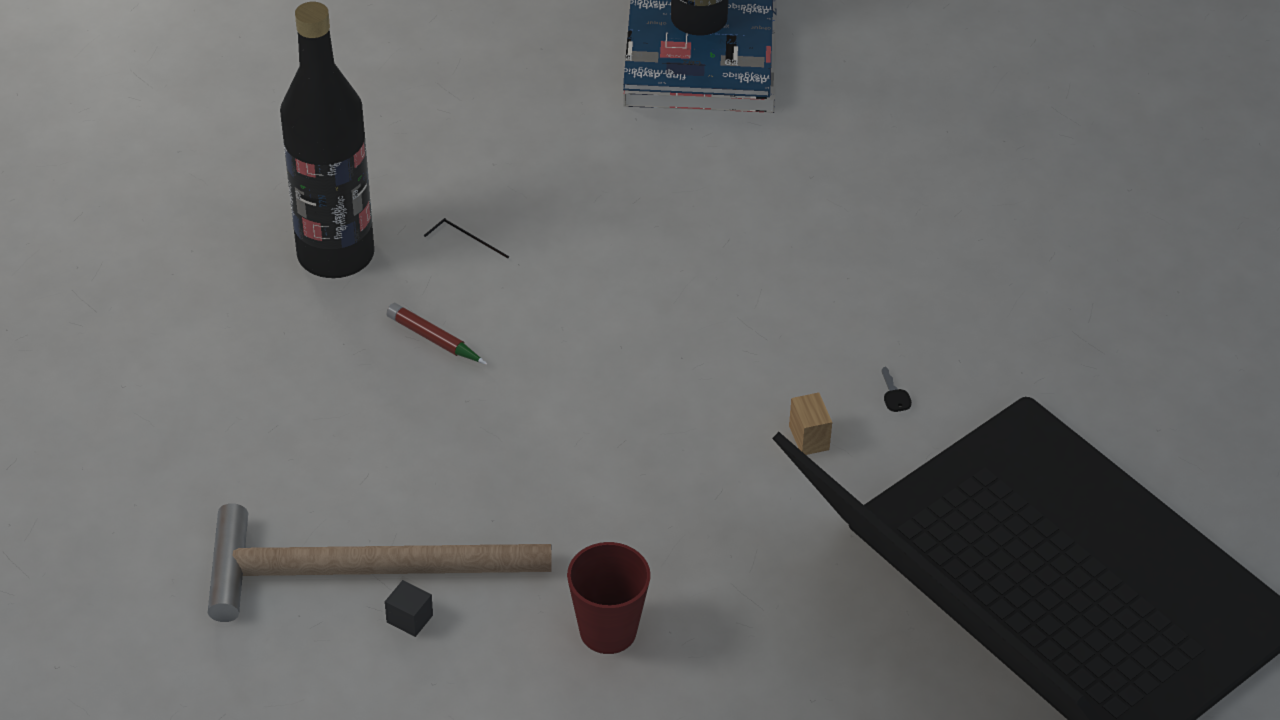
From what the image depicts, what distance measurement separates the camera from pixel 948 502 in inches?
91.82

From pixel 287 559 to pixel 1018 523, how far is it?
2.113 ft

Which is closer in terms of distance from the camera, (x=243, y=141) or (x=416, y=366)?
(x=416, y=366)

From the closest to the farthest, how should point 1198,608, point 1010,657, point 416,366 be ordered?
point 1010,657 < point 1198,608 < point 416,366

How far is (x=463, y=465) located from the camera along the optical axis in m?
2.37

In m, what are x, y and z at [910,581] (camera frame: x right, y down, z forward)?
(0.237, 0.194, 2.283)

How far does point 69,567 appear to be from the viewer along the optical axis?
2.28 m

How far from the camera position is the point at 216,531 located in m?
2.29

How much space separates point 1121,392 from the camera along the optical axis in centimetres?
244.1

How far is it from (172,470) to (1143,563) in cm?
87.0

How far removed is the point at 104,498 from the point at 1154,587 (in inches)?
36.70

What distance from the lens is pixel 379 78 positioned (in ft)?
8.93

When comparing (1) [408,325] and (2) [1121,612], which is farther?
(1) [408,325]

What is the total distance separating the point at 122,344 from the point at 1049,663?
0.91 metres

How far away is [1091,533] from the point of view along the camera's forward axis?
7.581 feet

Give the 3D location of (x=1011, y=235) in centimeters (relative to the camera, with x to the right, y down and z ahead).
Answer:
(36.7, -12.3, 257.9)

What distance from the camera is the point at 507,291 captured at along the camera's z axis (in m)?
2.52

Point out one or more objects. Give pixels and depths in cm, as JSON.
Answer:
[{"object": "hammer", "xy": [347, 560], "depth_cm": 226.4}, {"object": "bottle", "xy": [326, 156], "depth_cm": 240.7}]
